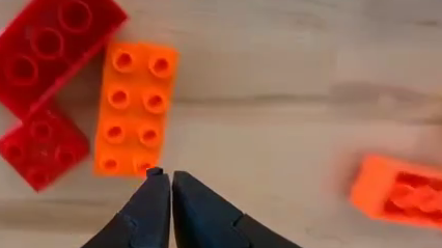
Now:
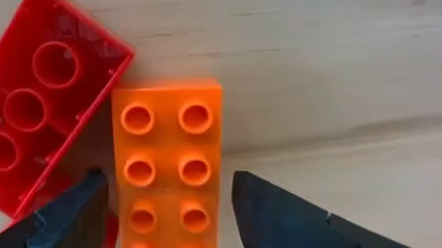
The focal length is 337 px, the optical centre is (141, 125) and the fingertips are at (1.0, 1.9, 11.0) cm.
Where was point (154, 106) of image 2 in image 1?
[135, 55]
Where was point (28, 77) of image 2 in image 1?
[54, 21]
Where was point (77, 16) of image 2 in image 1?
out of view
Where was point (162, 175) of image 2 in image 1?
[133, 103]
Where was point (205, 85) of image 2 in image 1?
[168, 47]
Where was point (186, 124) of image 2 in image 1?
[154, 70]
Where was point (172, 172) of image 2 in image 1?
[140, 102]
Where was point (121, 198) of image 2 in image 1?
[102, 115]
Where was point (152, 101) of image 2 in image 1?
[134, 51]
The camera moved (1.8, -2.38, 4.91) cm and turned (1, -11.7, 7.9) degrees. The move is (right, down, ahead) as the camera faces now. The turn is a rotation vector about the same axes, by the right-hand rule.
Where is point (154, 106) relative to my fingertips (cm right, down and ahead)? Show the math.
Match in image 1: (135, 55)
Lens distortion: small
Corrected for the turn = (135, 55) rotated by (-1, 11.7, -7.9) degrees = (195, 57)
Disparity in y = 57 − 106 = -49 px
Pixels from centre = 57 − 125 = -68 px
Depth = (focal length × move down − pixels from centre × move ahead) / disparity = (337 × (-2.38) − (-68) × 4.91) / (-49) = (-802.06 − (-333.88)) / (-49) = -468.18 / (-49) = 9.6 cm
Right of the camera = (x − centre x) × depth / focal length = (154 − 141) × 9.6 / 337 = 0.4 cm
Down from the camera = (y − centre y) × depth / focal length = (106 − 125) × 9.6 / 337 = -0.5 cm
Offset = (right, down, depth) − fingertips = (0.4, -0.5, 9.6) − (1.0, 1.9, 11.0) = (-0.6, -2.4, -1.4) cm
Between the fingers? no
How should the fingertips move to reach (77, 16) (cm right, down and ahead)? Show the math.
Match in image 1: out of view, so can't triangulate
Estimated depth ≈ 9.2 cm
Right of the camera = (x − centre x) × depth / focal length = (77 − 141) × 9.2 / 337 = -1.7 cm
Down from the camera = (y − centre y) × depth / focal length = (16 − 125) × 9.2 / 337 = -3.0 cm
Offset = (right, down, depth) − fingertips = (-1.7, -3.0, 9.2) − (1.0, 1.9, 11.0) = (-2.7, -4.9, -1.8) cm
Between the fingers? no
